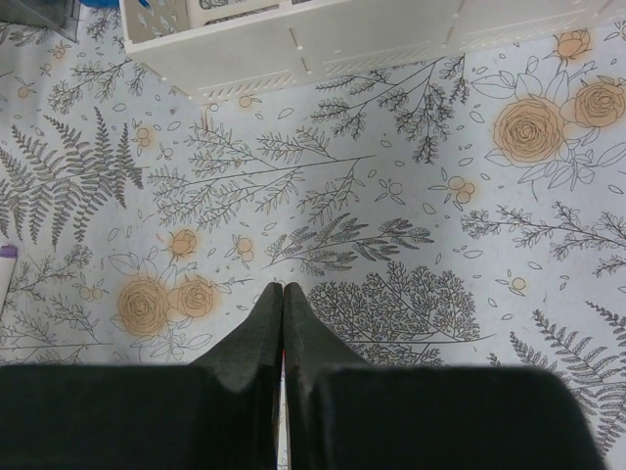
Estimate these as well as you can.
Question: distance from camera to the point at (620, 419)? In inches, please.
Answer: 10.2 in

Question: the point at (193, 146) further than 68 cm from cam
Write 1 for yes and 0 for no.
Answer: 0

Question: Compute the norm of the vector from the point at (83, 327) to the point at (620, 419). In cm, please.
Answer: 35.9 cm

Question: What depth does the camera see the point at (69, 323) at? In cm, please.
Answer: 30.5 cm

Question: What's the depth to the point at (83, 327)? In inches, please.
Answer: 12.0 in

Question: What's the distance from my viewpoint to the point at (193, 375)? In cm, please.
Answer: 3.3 cm

